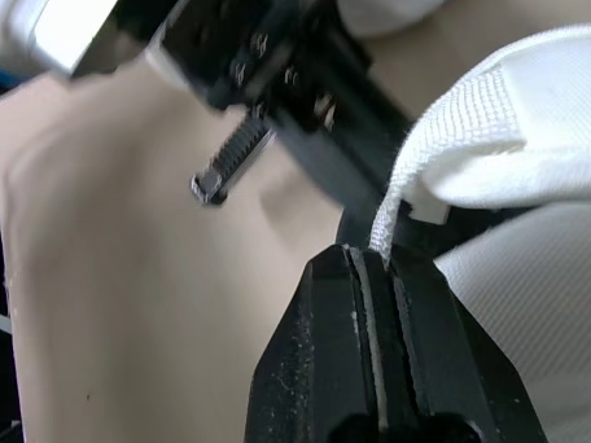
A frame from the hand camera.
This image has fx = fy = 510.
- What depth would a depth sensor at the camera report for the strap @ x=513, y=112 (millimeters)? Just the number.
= 76
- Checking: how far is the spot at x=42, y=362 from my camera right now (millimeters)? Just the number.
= 250
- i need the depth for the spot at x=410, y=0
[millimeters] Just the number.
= 189
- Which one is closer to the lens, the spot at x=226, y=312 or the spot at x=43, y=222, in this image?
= spot at x=226, y=312
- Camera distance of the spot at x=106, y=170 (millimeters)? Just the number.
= 281
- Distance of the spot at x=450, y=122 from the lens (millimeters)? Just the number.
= 81
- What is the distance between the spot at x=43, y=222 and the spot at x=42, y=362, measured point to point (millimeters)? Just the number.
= 83
